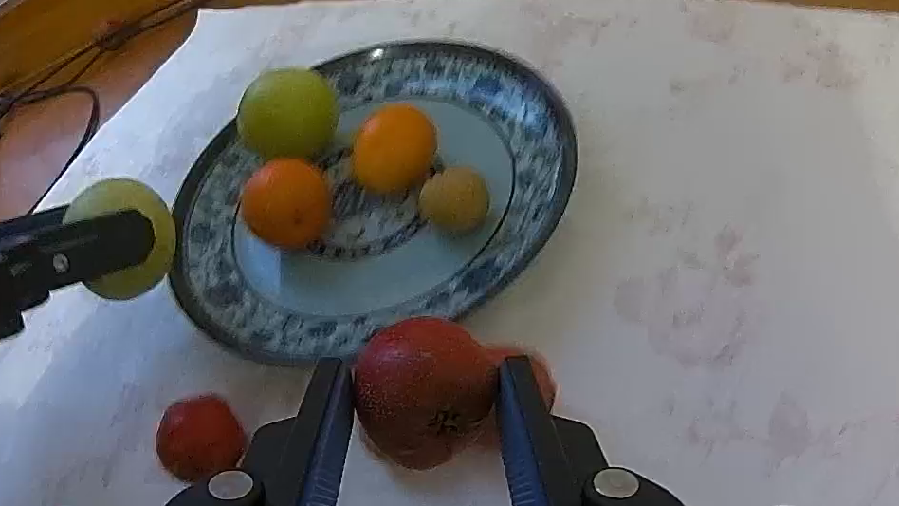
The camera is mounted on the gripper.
Q1. In the image, which direction should the red fruit at (201,440) be nudged to increase its distance from the dull brown round fruit at (454,200), right or left?
A1. left

Q2. Which half of the photo could be discarded by mistake without losing the red fruit at (201,440), left or right?
A2. right

Q3. Turn the image a quarter turn counterclockwise. Which of the dull brown round fruit at (454,200) or the red fruit at (201,440) would then be further left?
A3. the dull brown round fruit

Q4. With y measured upward from the image's bottom edge, is the y of the red fruit at (201,440) less than the y of the dull brown round fruit at (454,200)?
A4. yes

